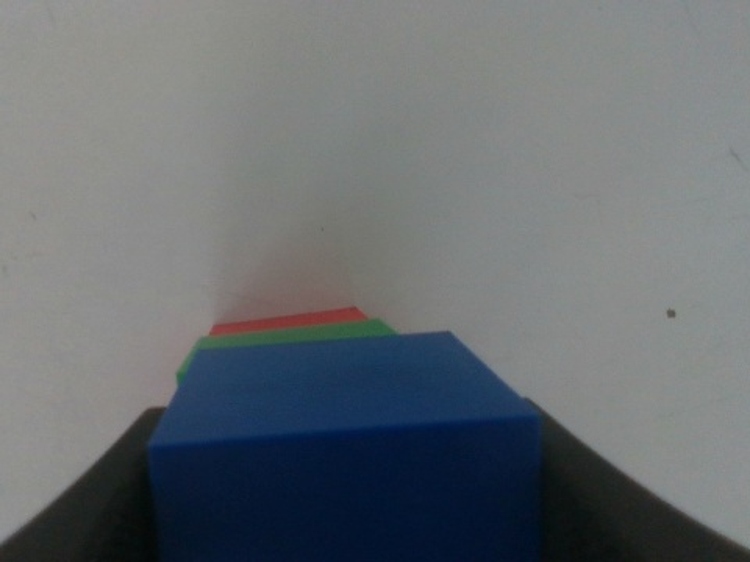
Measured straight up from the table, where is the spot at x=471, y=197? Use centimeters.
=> 0.0
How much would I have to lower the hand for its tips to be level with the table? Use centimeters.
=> 13.2
